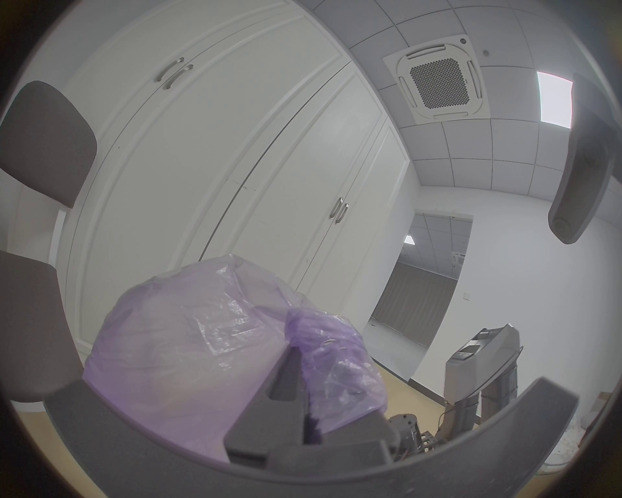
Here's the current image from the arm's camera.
Input: I want the one farther from the camera, the point at x=402, y=260 or the point at x=448, y=158.
Output: The point at x=402, y=260 is deeper.
Input: The point at x=352, y=136 or the point at x=408, y=136: which one is farther away from the camera?
Output: The more distant is the point at x=408, y=136.
Input: Does the point at x=361, y=312 lie farther from the camera than the point at x=307, y=254?
Output: yes
Input: Estimate the distance between the camera and the point at x=408, y=371.
Output: That's 6.6 ft.
Input: How far do you reckon the point at x=352, y=136 is from the point at x=448, y=158?
Output: Approximately 6.9 ft.
Input: how far is it the point at x=361, y=312 to the point at x=408, y=136
Output: 8.3 ft or so.
